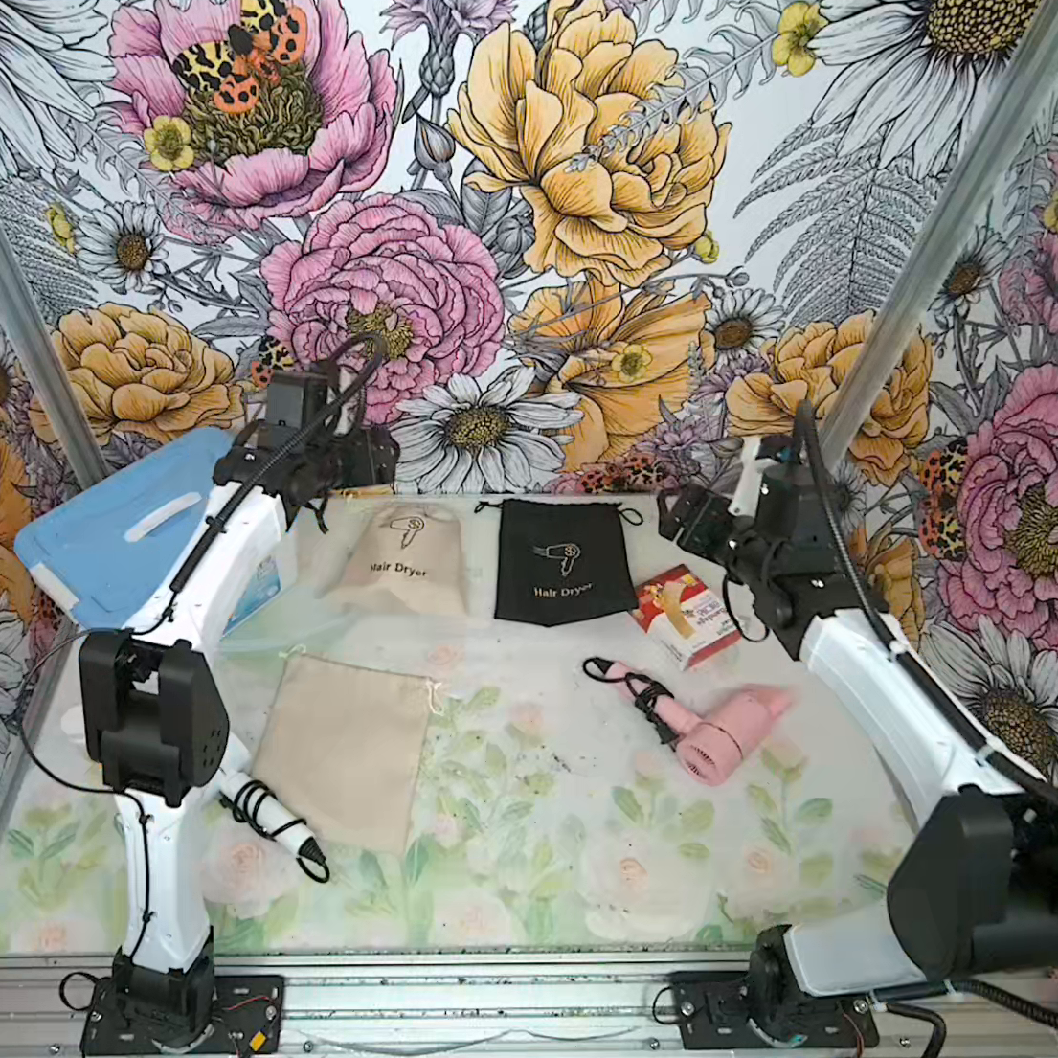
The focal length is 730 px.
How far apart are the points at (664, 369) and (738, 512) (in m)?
0.42
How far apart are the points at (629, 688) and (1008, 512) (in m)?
0.48
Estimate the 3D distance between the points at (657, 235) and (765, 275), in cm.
16.5
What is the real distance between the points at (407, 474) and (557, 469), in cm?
25.8
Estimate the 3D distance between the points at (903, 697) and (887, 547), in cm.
65.1
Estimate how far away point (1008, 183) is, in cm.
83.8
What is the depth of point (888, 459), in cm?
105.8
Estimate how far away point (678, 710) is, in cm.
95.3
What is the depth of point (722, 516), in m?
0.76
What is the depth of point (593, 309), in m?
1.02
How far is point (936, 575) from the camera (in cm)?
95.5
